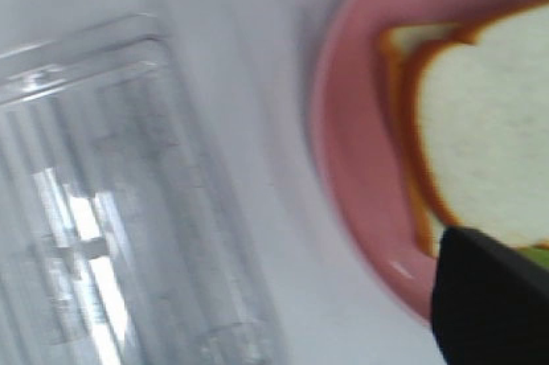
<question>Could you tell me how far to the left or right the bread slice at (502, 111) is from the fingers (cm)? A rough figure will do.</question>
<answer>Right by 15 cm</answer>
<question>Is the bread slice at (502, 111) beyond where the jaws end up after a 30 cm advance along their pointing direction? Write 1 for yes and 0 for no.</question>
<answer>0</answer>
